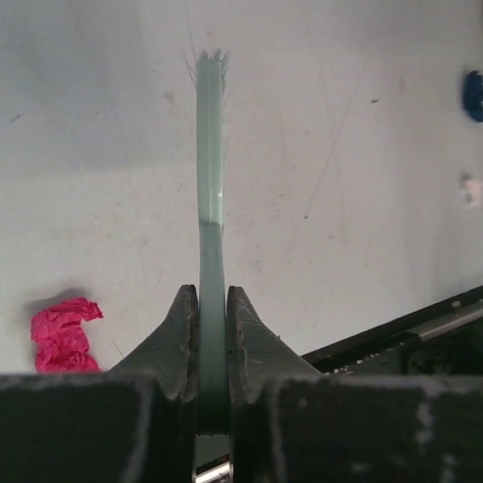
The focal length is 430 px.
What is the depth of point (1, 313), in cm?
32.2
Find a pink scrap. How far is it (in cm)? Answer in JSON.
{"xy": [62, 356], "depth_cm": 33.5}
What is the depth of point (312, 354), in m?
0.457
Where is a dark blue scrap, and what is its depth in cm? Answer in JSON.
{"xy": [474, 91], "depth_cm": 53.0}
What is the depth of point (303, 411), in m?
0.032
